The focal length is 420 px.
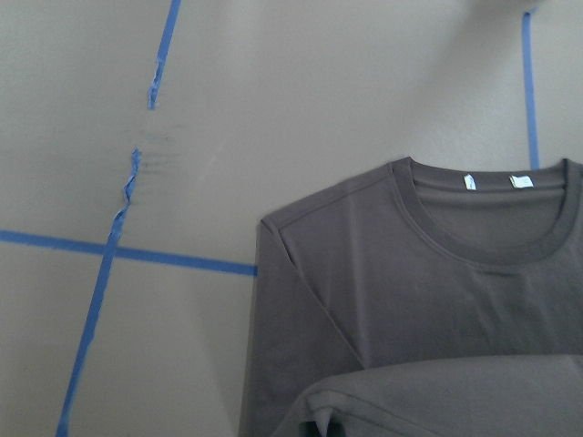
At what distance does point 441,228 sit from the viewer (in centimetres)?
40.7

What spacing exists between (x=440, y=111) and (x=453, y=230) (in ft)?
0.430

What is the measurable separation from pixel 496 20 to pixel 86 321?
537 millimetres

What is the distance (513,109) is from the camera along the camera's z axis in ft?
1.493

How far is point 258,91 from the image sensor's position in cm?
43.8

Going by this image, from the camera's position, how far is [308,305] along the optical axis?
376mm

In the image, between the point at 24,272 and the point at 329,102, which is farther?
the point at 329,102

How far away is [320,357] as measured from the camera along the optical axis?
363 mm

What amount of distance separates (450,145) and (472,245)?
0.349 feet

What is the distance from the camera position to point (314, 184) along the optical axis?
41.2 centimetres

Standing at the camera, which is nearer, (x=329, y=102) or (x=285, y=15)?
(x=329, y=102)

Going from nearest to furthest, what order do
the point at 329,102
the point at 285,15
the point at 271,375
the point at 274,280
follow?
the point at 271,375
the point at 274,280
the point at 329,102
the point at 285,15

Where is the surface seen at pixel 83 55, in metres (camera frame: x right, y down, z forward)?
(-0.215, -0.170, 0.435)

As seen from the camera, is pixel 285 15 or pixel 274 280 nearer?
pixel 274 280

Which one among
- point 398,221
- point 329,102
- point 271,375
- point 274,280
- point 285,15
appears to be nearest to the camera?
point 271,375

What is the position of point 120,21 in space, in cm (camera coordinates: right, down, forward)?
(-18.3, -21.3, 45.1)

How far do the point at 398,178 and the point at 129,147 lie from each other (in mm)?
264

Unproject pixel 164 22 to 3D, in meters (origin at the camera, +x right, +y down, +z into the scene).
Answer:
(-0.137, -0.214, 0.454)

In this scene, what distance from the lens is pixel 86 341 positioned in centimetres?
35.5

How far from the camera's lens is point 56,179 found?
15.53 inches

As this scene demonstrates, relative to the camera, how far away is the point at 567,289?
0.399 meters

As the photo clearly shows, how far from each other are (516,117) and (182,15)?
375 millimetres

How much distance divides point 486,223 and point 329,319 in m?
0.183
